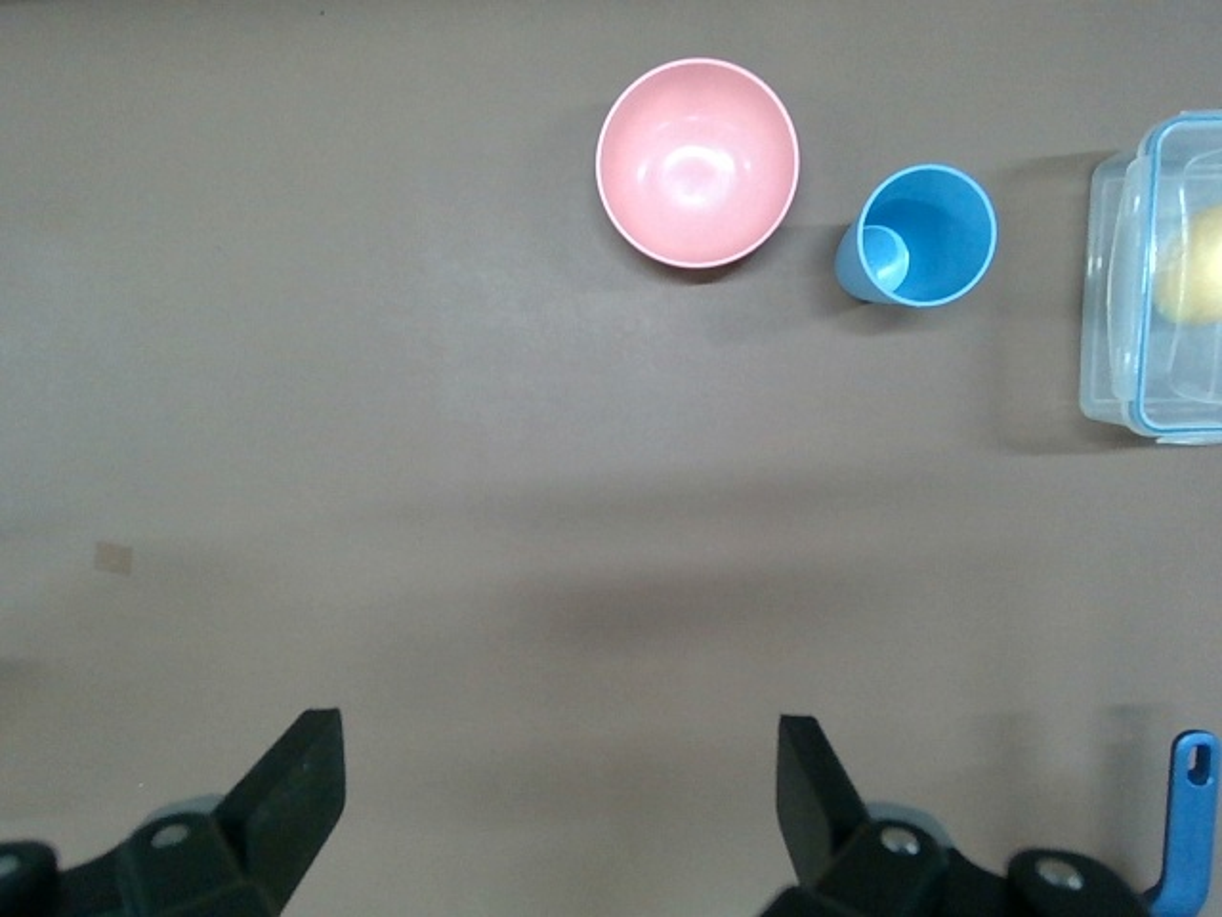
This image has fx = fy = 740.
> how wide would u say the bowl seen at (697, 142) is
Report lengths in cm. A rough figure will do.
14 centimetres.
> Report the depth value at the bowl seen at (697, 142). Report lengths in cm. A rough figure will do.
52 centimetres.
